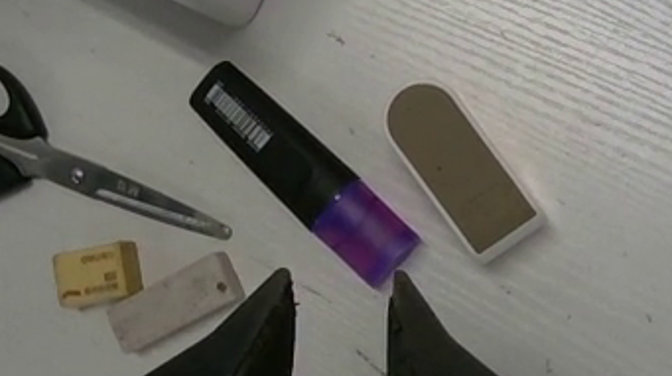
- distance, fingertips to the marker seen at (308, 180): 14.0 centimetres.
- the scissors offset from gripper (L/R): Left 15.1 centimetres.
